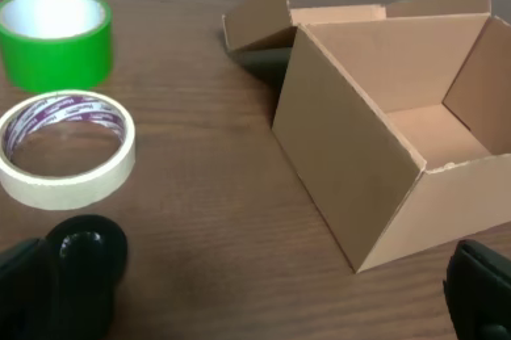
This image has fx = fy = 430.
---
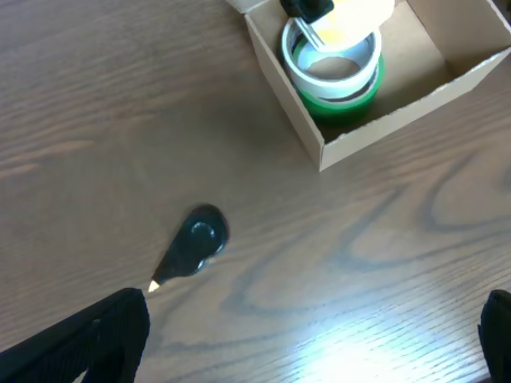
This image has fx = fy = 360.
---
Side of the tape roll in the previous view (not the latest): left.
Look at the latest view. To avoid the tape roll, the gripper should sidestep left.
